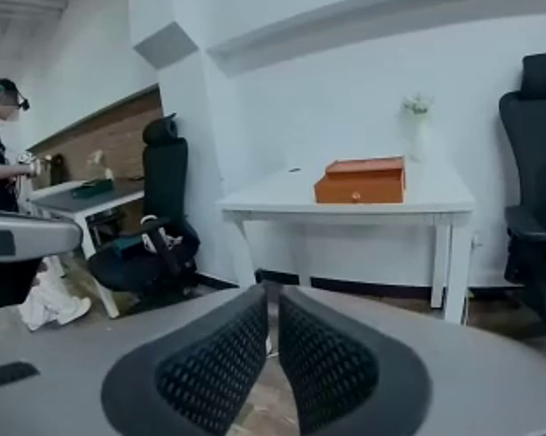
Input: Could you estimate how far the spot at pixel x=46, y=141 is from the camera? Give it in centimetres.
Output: Around 380.8 cm.
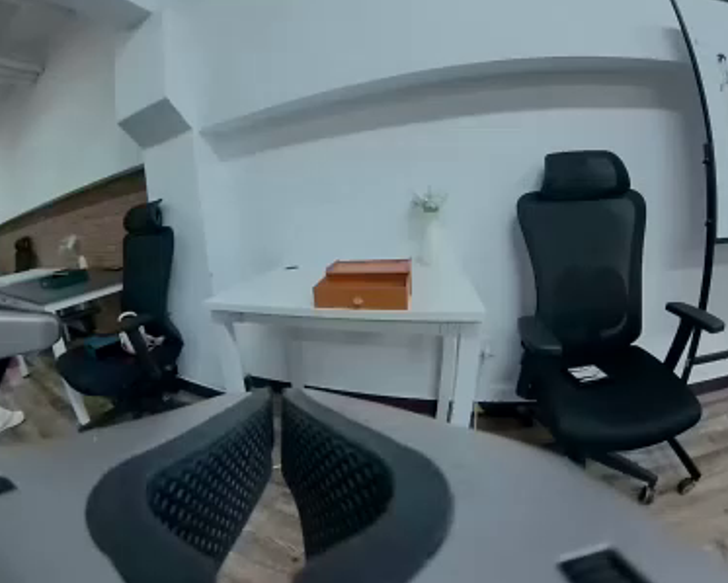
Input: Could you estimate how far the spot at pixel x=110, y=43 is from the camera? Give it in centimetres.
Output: Around 130.1 cm.
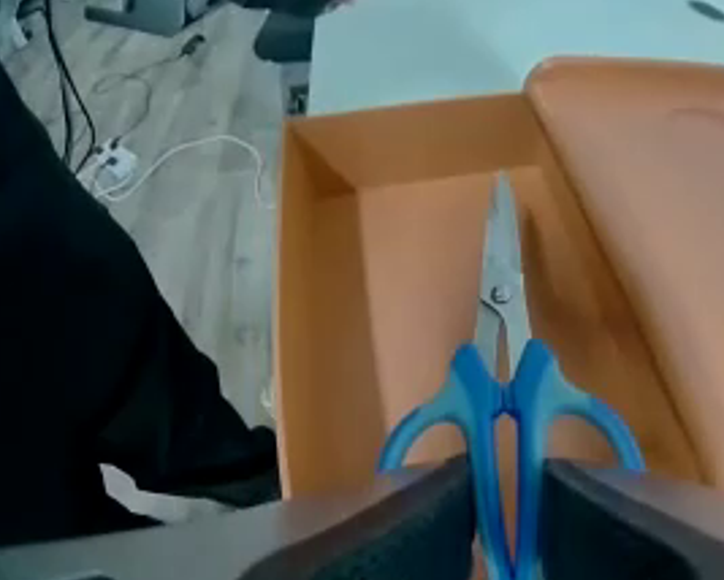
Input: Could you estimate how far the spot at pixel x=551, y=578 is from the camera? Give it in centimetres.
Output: Around 9.4 cm.
